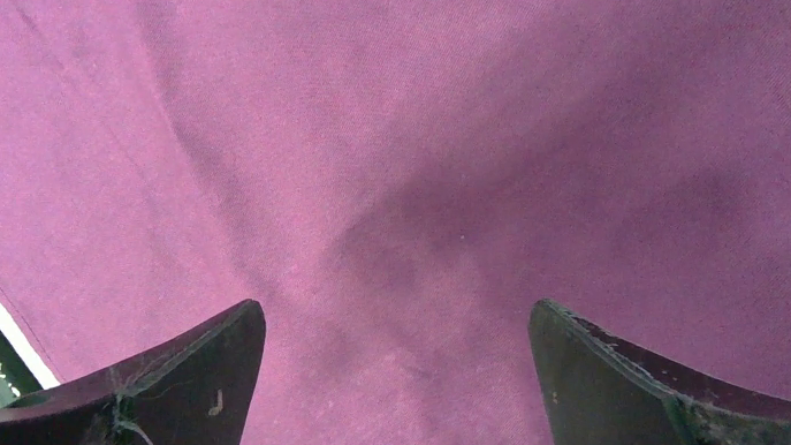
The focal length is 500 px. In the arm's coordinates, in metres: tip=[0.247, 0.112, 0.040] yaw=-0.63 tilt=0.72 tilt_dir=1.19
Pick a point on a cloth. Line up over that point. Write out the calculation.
Cloth: pixel (395, 150)
Going straight down, the gripper lands at: (418, 281)
Offset right in the picture ≈ -0.008 m
Offset up in the picture ≈ 0.048 m
Picture right, in the arm's axes = (cos(yaw), sin(yaw)) = (cos(-0.63), sin(-0.63)) = (0.808, -0.589)
Picture up, in the arm's axes = (-sin(yaw), cos(yaw)) = (0.589, 0.808)
Move = offset right × picture right + offset up × picture up = -0.008 × (0.808, -0.589) + 0.048 × (0.589, 0.808) = (0.022, 0.043) m
Target = tip + move = (0.247, 0.112) + (0.022, 0.043) = (0.269, 0.155) m
Length of the move = √(0.022² + 0.043²) = 0.048 m
Lined up before moving (within 0.02 m)? 0.048 ≥ 0.02, so no
